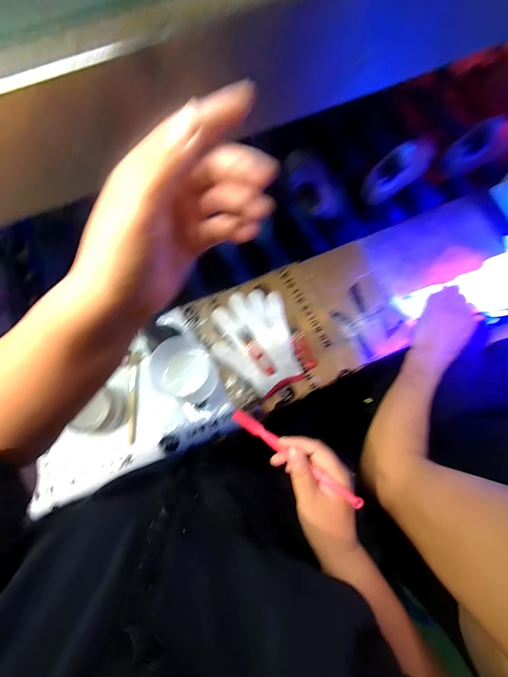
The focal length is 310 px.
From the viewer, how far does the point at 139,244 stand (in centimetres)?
16.7

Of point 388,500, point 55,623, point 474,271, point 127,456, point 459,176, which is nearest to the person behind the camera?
point 55,623

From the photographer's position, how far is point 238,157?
18.9 cm

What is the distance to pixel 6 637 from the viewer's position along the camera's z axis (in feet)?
0.50

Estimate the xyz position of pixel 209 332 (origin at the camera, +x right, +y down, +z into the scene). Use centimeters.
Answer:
(-8.5, -1.1, 58.1)

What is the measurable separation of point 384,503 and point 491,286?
0.46 m

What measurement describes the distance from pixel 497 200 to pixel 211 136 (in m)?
0.75

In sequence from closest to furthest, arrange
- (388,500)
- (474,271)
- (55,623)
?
(55,623) < (388,500) < (474,271)

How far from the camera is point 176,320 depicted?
0.57 metres

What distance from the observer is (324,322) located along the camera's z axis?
0.58m

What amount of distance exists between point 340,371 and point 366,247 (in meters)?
0.27

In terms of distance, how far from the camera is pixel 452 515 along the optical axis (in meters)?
0.31

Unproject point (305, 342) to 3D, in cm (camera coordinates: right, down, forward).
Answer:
(9.6, 0.7, 56.6)

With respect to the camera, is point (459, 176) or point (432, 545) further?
point (459, 176)

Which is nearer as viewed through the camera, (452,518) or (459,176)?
(452,518)

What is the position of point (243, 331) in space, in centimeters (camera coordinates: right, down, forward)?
(-2.0, -1.3, 57.2)

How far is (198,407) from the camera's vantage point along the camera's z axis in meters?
0.53

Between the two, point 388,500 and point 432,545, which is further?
point 388,500

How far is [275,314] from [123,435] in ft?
1.12

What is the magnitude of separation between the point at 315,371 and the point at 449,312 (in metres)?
0.25

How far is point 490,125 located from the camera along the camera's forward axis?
65.0 centimetres

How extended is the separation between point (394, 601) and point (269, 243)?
0.64 metres

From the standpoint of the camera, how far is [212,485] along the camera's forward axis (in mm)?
363
